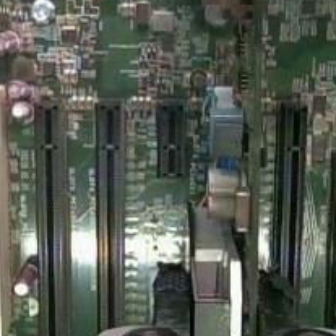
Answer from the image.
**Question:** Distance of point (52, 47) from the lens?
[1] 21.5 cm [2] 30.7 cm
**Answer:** [1] 21.5 cm

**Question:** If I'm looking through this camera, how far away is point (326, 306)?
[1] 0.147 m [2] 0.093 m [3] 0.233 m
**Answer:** [3] 0.233 m

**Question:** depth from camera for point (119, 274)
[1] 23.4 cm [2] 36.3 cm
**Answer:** [1] 23.4 cm

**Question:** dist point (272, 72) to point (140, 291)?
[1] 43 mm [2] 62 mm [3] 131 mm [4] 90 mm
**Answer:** [4] 90 mm

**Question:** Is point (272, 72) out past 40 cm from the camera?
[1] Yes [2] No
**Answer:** [2] No

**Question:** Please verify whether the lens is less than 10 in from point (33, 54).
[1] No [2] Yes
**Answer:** [2] Yes

